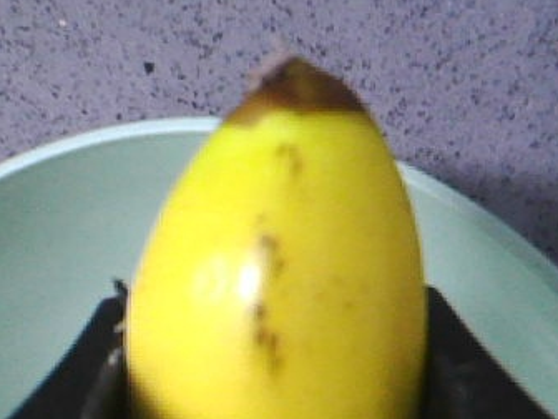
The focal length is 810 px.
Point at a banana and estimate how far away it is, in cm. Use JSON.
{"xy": [278, 313], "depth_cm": 8.5}
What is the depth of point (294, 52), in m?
0.295
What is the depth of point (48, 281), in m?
0.210
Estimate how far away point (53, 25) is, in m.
0.336
